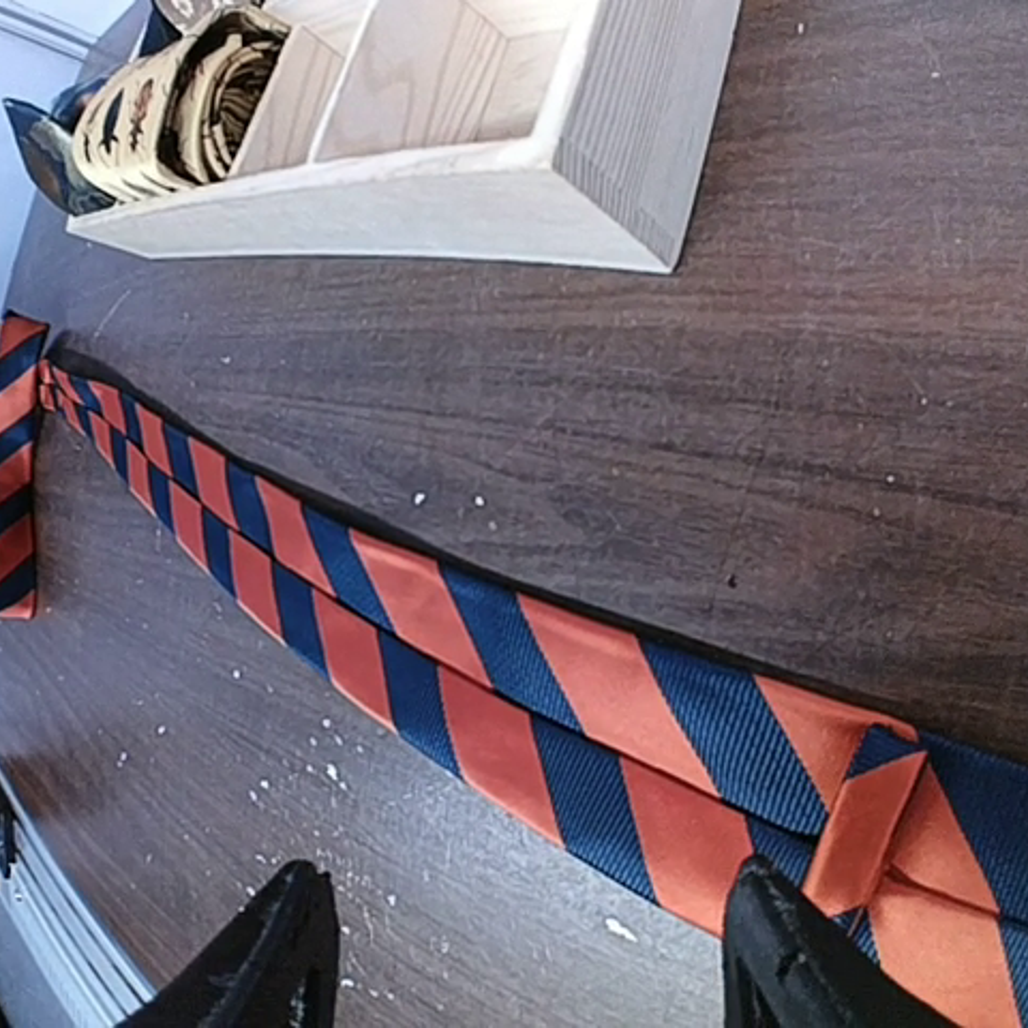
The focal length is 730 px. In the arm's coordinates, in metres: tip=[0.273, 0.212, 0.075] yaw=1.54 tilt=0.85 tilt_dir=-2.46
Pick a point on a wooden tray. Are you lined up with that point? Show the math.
Wooden tray: at (433, 170)
Spot straight below the gripper: (697, 813)
Gap right in the picture ~ -0.023 m
Gap up in the picture ~ 0.129 m
Picture right, in the arm's axes = (cos(yaw), sin(yaw)) = (cos(1.54), sin(1.54)) = (0.031, 1.000)
Picture up, in the arm's axes = (-sin(yaw), cos(yaw)) = (-1.000, 0.031)
Move = gap right * picture right + gap up * picture up = -0.023 * (0.031, 1.000) + 0.129 * (-1.000, 0.031) = (-0.130, -0.019) m
Target = tip + move = (0.273, 0.212) + (-0.130, -0.019) = (0.143, 0.193) m
Length of the move = sqrt((-0.130)**2 + (-0.019)**2) = 0.131 m
Lined up (within 0.02 m)? 0.131 >= 0.02, so no
